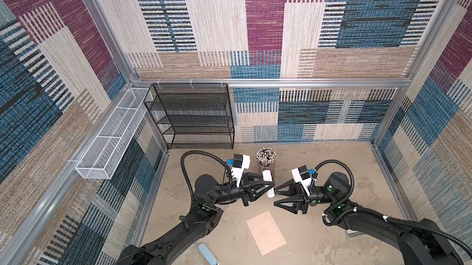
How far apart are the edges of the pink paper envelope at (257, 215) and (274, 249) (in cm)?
15.8
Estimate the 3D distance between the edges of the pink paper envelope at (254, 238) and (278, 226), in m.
0.11
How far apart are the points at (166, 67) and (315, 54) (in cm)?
61.1
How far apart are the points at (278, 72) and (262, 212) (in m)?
0.61
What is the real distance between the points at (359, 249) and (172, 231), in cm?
70.2
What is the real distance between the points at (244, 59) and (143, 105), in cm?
44.3
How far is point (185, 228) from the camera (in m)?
0.55
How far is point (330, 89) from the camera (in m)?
1.02
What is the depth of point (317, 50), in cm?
87.1
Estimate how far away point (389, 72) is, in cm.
95.3
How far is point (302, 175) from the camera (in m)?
0.63
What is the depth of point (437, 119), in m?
0.82
